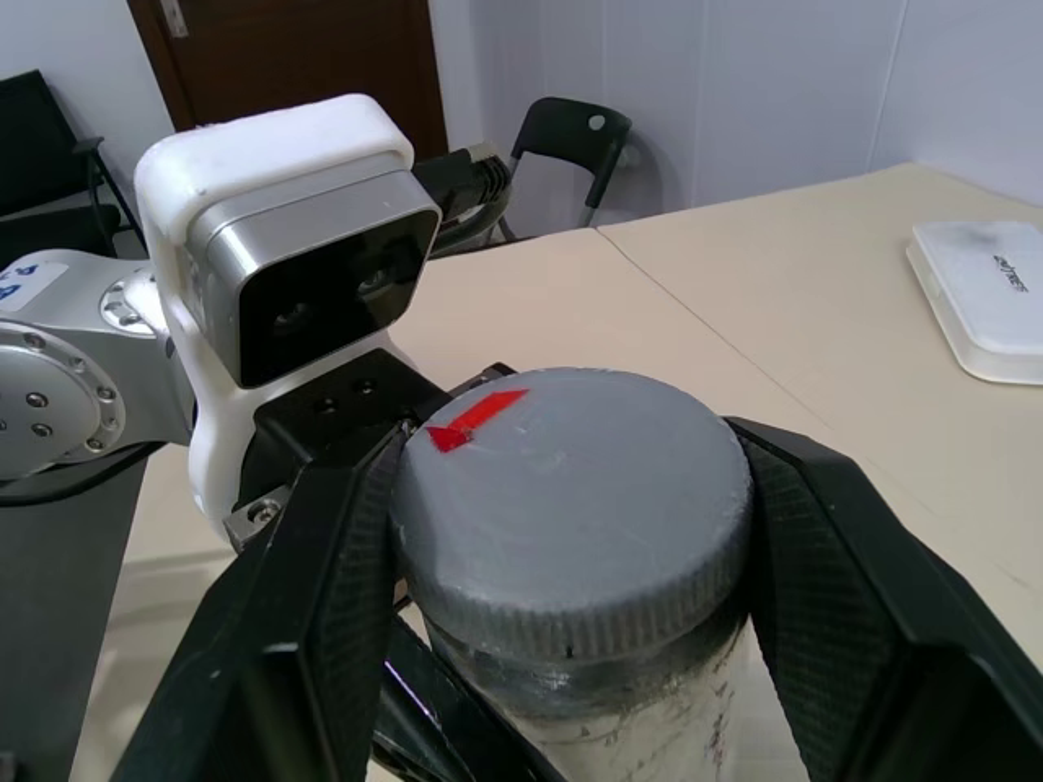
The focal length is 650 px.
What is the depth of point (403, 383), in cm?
15.1
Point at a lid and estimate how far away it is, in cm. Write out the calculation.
Pixel: (577, 528)
Edges: (393, 514), (748, 514)
Span in pixels = 748 - 393 = 355 px
Real span ≈ 4.5 cm
Distance from the camera = focal length * real span / span in pixels = 650 * 4.5 / 355 = 8.2 cm
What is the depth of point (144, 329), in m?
0.187
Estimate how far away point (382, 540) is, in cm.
8.4
